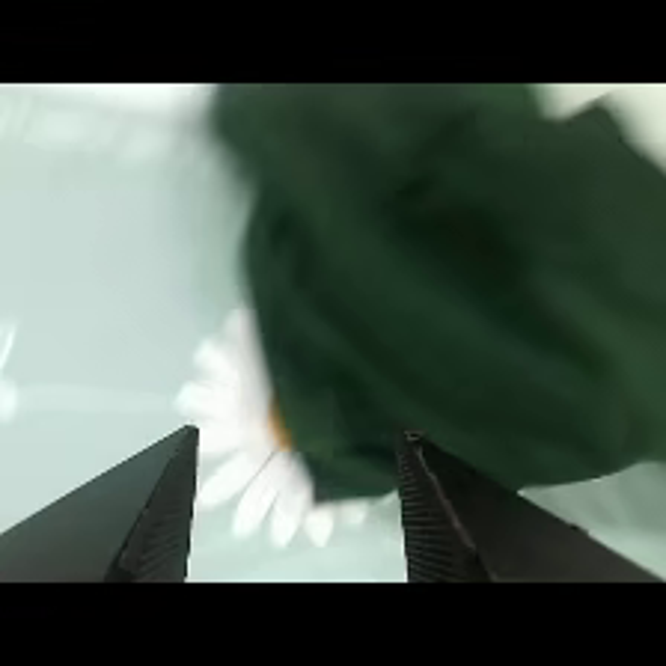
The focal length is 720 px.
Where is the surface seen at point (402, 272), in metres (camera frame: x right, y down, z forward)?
(0.043, -0.034, 0.335)

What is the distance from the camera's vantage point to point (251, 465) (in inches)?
12.55

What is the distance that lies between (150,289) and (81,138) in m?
0.07

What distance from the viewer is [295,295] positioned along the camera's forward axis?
319 millimetres

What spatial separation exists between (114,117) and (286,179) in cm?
7.6

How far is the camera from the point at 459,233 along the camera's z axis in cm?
35.0

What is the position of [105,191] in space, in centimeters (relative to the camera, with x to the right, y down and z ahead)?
(-8.2, -6.1, 28.7)

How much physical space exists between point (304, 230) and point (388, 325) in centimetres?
5.9

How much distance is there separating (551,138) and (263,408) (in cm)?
20.0

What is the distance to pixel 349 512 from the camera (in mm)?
340

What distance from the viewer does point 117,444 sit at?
29.5 centimetres

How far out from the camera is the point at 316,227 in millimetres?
318

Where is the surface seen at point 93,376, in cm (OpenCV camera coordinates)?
(-8.8, 1.3, 28.9)

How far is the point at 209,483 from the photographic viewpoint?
31.2 centimetres

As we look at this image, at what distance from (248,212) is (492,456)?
0.18m

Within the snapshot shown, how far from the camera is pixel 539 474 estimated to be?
38.0 centimetres

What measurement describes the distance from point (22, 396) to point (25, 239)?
6.1 centimetres

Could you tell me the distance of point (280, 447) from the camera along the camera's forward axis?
32.3 cm
